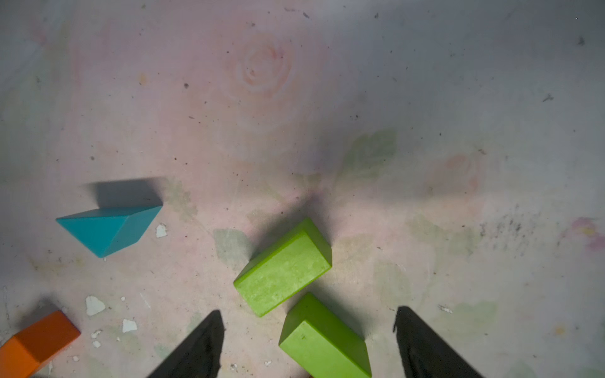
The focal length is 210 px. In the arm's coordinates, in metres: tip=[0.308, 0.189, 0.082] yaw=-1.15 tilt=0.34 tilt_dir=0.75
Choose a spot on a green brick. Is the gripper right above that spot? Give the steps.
Green brick: pixel (290, 264)
Spot straight below the gripper: (312, 268)
Error right in the image ≈ -0.013 m
Error up in the image ≈ 0.003 m
Image right, in the arm's axes = (cos(yaw), sin(yaw)) = (cos(-1.15), sin(-1.15)) = (0.408, -0.913)
Image up, in the arm's axes = (-sin(yaw), cos(yaw)) = (0.913, 0.408)
Move = error right × image right + error up × image up = -0.013 × (0.408, -0.913) + 0.003 × (0.913, 0.408) = (-0.003, 0.013) m
Goal = tip + move = (0.308, 0.189) + (-0.003, 0.013) = (0.305, 0.202) m
Length of the move = √((-0.003)² + 0.013²) = 0.013 m
Lined up (within 0.02 m)? 0.013 < 0.02, so yes
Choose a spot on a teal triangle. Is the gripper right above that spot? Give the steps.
Teal triangle: pixel (108, 230)
Spot straight below the gripper: (312, 268)
Error right in the image ≈ -0.138 m
Error up in the image ≈ 0.020 m
Image right, in the arm's axes = (cos(yaw), sin(yaw)) = (cos(-1.15), sin(-1.15)) = (0.408, -0.913)
Image up, in the arm's axes = (-sin(yaw), cos(yaw)) = (0.913, 0.408)
Move = error right × image right + error up × image up = -0.138 × (0.408, -0.913) + 0.020 × (0.913, 0.408) = (-0.038, 0.134) m
Goal = tip + move = (0.308, 0.189) + (-0.038, 0.134) = (0.270, 0.323) m
Length of the move = √((-0.038)² + 0.134²) = 0.139 m
Lined up (within 0.02 m)? 0.139 ≥ 0.02, so no
